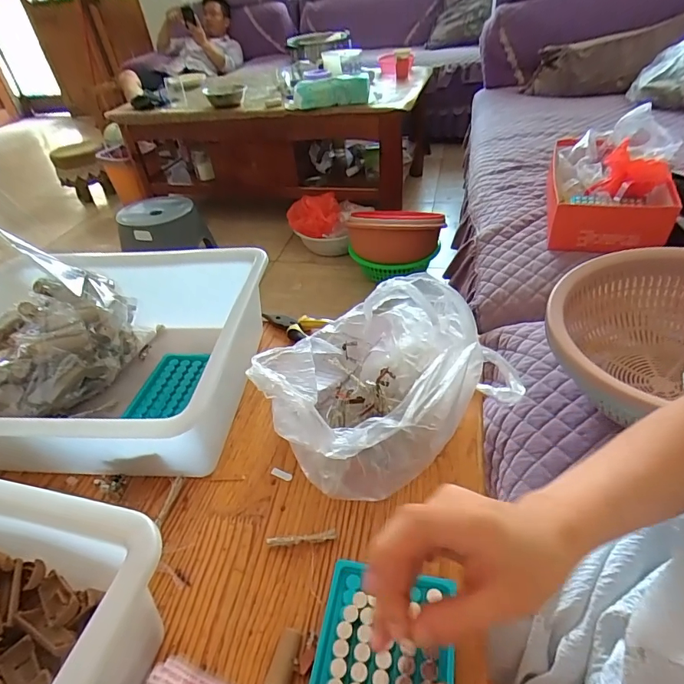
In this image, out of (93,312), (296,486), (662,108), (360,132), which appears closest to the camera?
(296,486)

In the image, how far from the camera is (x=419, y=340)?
0.48 m

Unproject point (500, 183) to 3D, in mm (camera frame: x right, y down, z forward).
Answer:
(390, -390, 1088)

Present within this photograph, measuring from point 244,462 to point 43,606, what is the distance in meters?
0.19

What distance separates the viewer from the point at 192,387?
515 millimetres

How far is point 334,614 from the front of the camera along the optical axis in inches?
13.07

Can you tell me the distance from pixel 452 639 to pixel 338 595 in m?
0.16

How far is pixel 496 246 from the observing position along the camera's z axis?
0.90 meters

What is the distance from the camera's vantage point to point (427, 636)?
0.20m

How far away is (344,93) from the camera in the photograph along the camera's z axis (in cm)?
152.5

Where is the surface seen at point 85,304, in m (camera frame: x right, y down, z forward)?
(-0.277, -0.040, 0.477)

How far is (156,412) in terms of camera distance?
1.610 feet

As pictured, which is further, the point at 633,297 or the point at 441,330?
the point at 633,297

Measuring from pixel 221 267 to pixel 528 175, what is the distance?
2.804 ft

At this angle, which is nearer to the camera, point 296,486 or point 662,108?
point 296,486

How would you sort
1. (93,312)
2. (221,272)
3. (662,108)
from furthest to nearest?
(662,108), (221,272), (93,312)

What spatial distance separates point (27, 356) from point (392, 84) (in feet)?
5.35

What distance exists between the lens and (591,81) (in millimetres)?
1448

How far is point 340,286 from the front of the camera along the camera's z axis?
1591 mm

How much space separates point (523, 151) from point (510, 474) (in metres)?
0.95

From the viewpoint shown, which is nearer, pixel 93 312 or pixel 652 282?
pixel 93 312

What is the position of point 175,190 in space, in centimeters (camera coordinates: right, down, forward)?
(-76.6, -69.9, 203.9)

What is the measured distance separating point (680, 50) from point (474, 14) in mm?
1157
